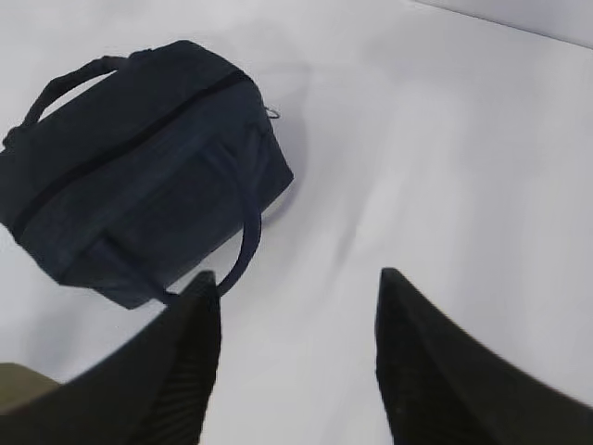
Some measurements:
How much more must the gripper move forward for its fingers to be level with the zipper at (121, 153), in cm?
Roughly 23.8 centimeters.

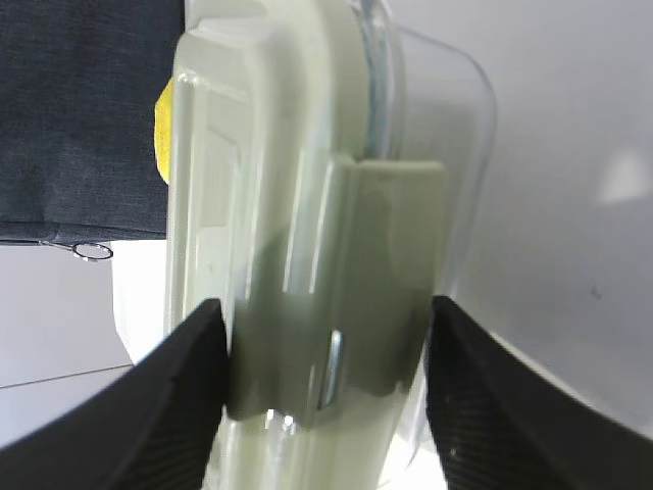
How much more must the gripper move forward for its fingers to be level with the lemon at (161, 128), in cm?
Roughly 15.8 centimeters.

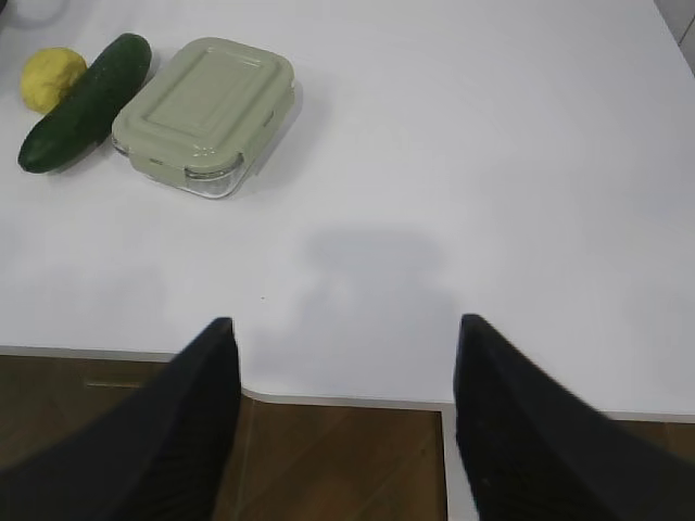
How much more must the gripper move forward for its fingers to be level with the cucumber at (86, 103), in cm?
Roughly 34.9 centimeters.

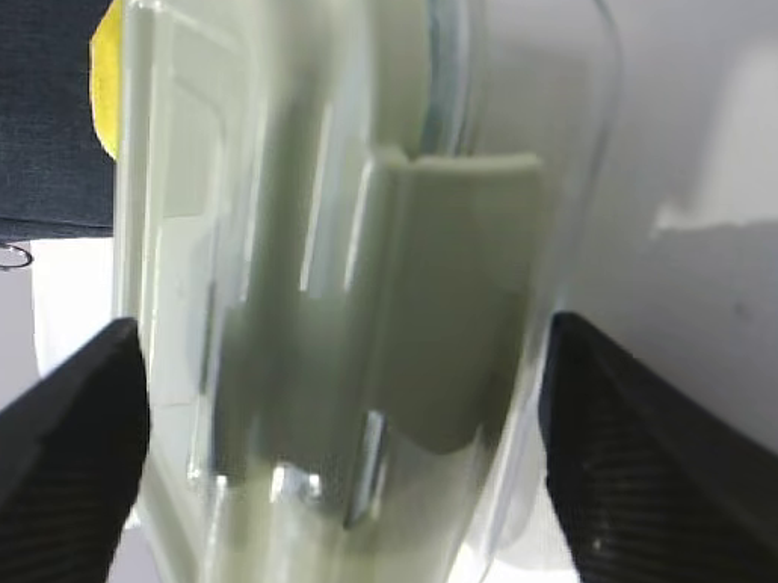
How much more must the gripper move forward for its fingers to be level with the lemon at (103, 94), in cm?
Roughly 15.4 centimeters.

